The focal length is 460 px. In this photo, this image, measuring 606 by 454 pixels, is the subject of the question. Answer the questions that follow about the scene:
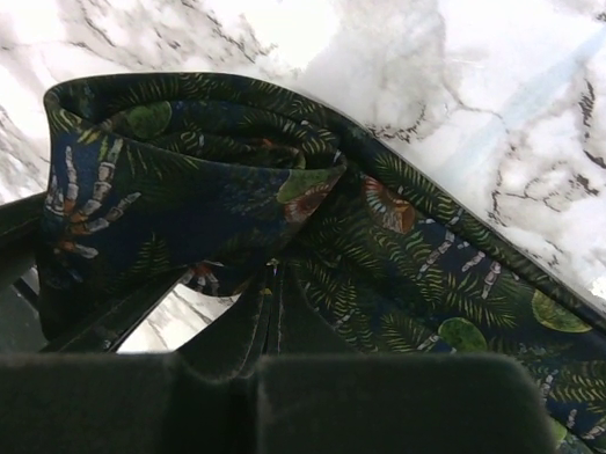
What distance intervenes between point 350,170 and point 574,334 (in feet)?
0.266

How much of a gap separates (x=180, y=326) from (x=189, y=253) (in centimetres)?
12.8

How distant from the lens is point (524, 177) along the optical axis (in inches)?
4.99

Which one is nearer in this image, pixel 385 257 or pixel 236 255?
pixel 236 255

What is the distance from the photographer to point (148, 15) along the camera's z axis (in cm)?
16.3

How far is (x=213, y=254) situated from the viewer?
0.115m

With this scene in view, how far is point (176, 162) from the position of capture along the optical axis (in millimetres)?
88

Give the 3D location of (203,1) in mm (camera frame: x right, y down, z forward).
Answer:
(-34, -76, 151)

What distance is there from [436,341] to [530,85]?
0.084 meters

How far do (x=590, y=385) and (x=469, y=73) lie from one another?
9.8 centimetres

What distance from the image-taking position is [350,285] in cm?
16.3

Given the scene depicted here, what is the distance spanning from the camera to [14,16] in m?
0.196

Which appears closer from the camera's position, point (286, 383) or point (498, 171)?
point (286, 383)

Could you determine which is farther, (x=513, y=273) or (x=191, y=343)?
(x=513, y=273)

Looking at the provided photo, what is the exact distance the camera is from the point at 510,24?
4.51 inches

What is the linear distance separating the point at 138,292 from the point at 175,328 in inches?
5.12

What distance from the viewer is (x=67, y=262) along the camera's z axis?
0.095 metres

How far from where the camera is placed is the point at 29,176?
0.235 m

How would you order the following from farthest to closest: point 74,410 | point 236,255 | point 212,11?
1. point 212,11
2. point 236,255
3. point 74,410

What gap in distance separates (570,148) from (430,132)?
0.037 m

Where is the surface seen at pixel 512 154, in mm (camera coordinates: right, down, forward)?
(58, -20, 126)

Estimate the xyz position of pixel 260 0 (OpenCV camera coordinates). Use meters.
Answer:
(-0.014, -0.072, 0.142)

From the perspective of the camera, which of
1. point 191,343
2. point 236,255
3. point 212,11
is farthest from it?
point 212,11
